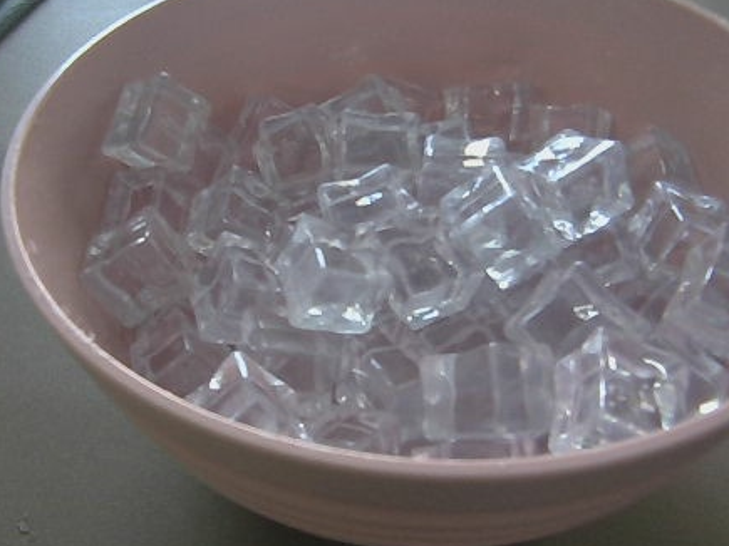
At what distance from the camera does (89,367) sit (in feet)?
0.466

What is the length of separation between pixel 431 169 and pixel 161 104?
3.26 inches

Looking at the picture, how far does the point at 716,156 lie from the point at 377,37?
114mm

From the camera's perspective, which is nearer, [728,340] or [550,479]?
[550,479]

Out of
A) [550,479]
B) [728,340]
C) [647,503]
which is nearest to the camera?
[550,479]

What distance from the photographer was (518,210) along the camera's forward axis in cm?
21.1

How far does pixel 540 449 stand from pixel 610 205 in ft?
0.262

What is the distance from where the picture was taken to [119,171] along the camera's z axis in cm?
22.5

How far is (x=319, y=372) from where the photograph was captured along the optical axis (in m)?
0.195

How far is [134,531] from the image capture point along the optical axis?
0.219 meters

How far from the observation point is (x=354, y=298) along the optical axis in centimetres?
19.8

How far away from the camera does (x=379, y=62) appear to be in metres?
0.274

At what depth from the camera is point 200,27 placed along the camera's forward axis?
0.811ft

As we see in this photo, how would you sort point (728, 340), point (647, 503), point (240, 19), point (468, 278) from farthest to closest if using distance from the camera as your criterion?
point (240, 19) > point (647, 503) > point (468, 278) > point (728, 340)

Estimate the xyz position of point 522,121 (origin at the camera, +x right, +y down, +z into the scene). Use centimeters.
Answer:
(5.3, -5.1, 27.0)

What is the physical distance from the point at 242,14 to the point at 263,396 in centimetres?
13.9

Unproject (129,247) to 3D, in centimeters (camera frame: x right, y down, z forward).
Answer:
(-6.3, -0.7, 20.5)

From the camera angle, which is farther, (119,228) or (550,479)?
(119,228)

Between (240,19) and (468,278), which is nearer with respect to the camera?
(468,278)

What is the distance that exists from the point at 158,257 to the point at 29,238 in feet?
0.134

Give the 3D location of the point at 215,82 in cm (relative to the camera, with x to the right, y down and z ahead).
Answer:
(-4.9, -6.3, 25.4)

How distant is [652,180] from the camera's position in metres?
0.232
